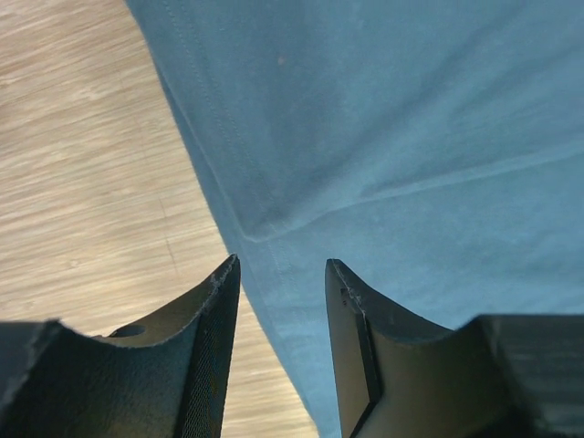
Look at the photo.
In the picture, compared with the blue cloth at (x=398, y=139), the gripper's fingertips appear lower.
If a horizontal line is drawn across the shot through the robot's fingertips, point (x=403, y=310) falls below it.
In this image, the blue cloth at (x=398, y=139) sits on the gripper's right.
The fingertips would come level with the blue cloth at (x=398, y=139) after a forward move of 6.2 centimetres.
